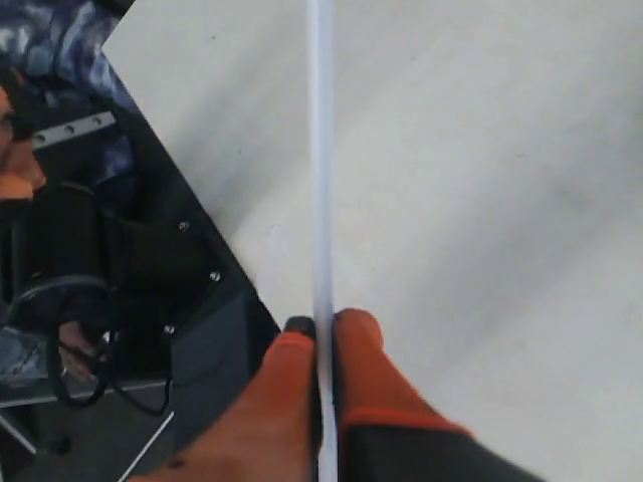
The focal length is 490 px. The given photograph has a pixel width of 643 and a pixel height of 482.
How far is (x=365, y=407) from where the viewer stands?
0.078m

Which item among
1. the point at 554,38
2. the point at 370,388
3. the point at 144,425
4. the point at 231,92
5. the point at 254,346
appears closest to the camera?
the point at 370,388

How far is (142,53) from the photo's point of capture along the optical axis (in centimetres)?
67.0

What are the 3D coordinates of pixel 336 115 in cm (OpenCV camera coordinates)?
(1.4, -9.4, 44.7)

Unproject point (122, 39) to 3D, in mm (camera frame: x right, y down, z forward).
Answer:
(-282, -257, 712)

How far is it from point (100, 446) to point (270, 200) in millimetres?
1655

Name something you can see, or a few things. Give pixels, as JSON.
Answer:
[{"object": "stick", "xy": [322, 152]}]

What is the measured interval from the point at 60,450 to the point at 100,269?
1.834 meters

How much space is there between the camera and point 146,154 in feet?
3.925

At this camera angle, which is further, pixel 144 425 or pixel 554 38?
pixel 144 425

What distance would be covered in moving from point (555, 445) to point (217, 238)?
0.326 m

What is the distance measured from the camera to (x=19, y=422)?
6.180ft

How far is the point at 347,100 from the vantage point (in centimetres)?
44.4

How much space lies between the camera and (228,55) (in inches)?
22.07

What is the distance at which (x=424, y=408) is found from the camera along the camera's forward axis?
8.0 centimetres

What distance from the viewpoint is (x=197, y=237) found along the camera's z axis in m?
0.482

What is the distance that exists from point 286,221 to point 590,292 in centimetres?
24.6

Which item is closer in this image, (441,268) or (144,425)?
(441,268)
